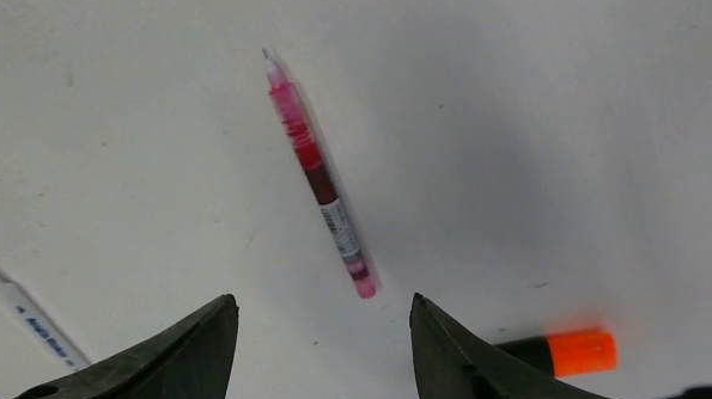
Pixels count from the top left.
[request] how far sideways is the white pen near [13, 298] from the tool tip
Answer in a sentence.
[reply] The side offset from the fingertips to the white pen near [13, 298] works out to 6.9 inches left.
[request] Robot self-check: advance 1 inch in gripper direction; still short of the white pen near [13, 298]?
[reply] yes
